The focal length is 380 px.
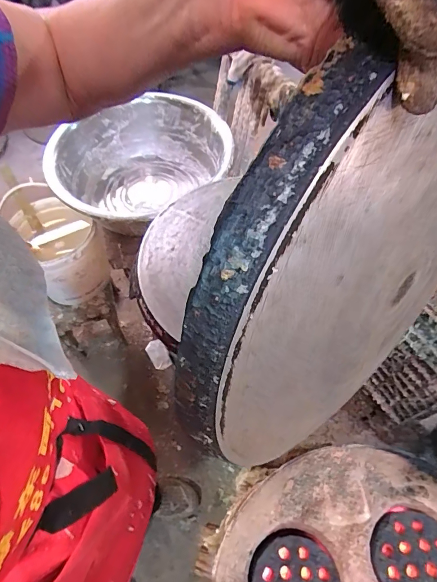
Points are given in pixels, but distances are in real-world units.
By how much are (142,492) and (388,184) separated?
29.24 inches

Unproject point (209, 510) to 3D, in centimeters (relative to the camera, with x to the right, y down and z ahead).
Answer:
(-3.0, 71.0, 124.1)

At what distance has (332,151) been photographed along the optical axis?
15.9cm

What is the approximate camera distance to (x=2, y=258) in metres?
0.232

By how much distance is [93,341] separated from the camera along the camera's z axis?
1.482 m

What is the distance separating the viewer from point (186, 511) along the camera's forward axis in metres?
1.238

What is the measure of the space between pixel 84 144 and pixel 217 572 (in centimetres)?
116.9

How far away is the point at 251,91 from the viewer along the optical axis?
0.997 metres

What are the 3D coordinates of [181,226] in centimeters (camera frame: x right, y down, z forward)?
(-6.5, -11.4, 68.1)

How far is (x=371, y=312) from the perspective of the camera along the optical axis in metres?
0.290

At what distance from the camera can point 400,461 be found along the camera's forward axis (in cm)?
50.2

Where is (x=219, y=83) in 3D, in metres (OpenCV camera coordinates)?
(0.004, -0.621, 1.145)

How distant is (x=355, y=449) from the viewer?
497 mm

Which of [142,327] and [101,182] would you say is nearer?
[101,182]

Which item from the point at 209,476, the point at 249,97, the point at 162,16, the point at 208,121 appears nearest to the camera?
the point at 162,16

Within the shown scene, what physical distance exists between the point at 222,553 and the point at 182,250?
43.2cm

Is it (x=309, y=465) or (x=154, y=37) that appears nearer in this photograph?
(x=154, y=37)

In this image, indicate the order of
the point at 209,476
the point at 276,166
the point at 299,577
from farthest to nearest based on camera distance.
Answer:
1. the point at 209,476
2. the point at 299,577
3. the point at 276,166

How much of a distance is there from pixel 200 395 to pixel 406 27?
0.623 feet

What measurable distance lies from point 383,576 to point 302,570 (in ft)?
0.325

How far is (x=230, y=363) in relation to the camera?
0.644 ft

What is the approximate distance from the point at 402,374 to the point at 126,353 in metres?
1.024
